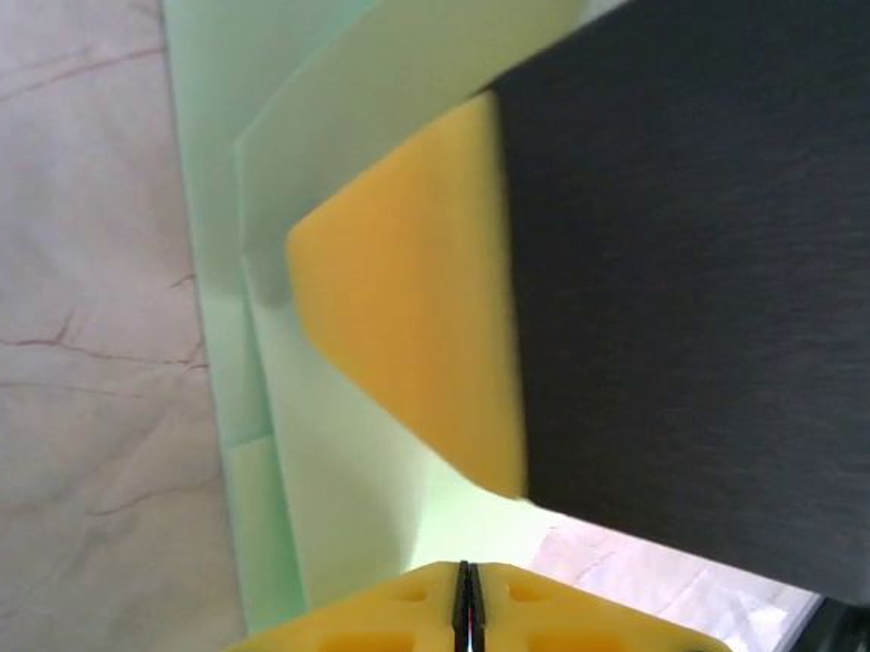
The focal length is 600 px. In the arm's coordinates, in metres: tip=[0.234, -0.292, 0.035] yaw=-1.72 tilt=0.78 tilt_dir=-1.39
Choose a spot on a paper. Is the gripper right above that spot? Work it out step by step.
Paper: pixel (367, 502)
Where the gripper would land: (392, 545)
Error right in the image ≈ -0.004 m
Error up in the image ≈ 0.009 m
Image right, in the arm's axes = (cos(yaw), sin(yaw)) = (cos(-1.72), sin(-1.72)) = (-0.149, -0.989)
Image up, in the arm's axes = (-sin(yaw), cos(yaw)) = (0.989, -0.149)
Move = error right × image right + error up × image up = -0.004 × (-0.149, -0.989) + 0.009 × (0.989, -0.149) = (0.009, 0.003) m
Target = tip + move = (0.234, -0.292) + (0.009, 0.003) = (0.243, -0.289) m
Length of the move = √(0.009² + 0.003²) = 0.009 m
Lined up (within 0.02 m)? 0.009 < 0.02, so yes
